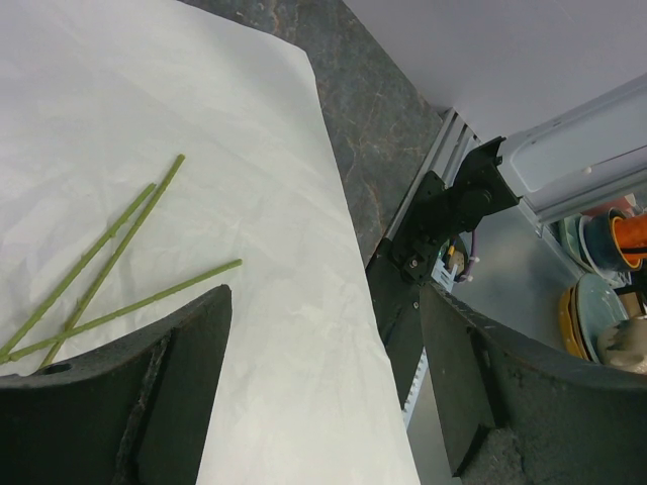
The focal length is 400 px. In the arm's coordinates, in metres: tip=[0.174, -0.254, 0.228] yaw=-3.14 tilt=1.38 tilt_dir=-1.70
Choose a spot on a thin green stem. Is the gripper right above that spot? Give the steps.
Thin green stem: at (73, 273)
Going straight down, the gripper lands at: (173, 368)
Error right in the picture ≈ -0.085 m
Error up in the picture ≈ 0.059 m
Picture right, in the arm's axes = (cos(yaw), sin(yaw)) = (cos(-3.14), sin(-3.14)) = (-1.000, -0.002)
Picture up, in the arm's axes = (-sin(yaw), cos(yaw)) = (0.002, -1.000)
Move = error right × picture right + error up × picture up = -0.085 × (-1.000, -0.002) + 0.059 × (0.002, -1.000) = (0.085, -0.059) m
New position = tip + move = (0.174, -0.254) + (0.085, -0.059) = (0.259, -0.313) m
Length of the move = √(0.085² + (-0.059)²) = 0.103 m
Lined up (within 0.02 m)? 0.103 ≥ 0.02, so no
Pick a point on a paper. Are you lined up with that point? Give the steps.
Paper: at (115, 86)
Going straight down, the gripper lands at: (173, 368)
Error right in the picture ≈ -0.097 m
Error up in the picture ≈ 0.241 m
Picture right, in the arm's axes = (cos(yaw), sin(yaw)) = (cos(-3.14), sin(-3.14)) = (-1.000, -0.002)
Picture up, in the arm's axes = (-sin(yaw), cos(yaw)) = (0.002, -1.000)
Move = error right × picture right + error up × picture up = -0.097 × (-1.000, -0.002) + 0.241 × (0.002, -1.000) = (0.097, -0.241) m
New position = tip + move = (0.174, -0.254) + (0.097, -0.241) = (0.271, -0.495) m
Length of the move = √(0.097² + (-0.241)²) = 0.260 m
Lined up (within 0.02 m)? 0.260 ≥ 0.02, so no
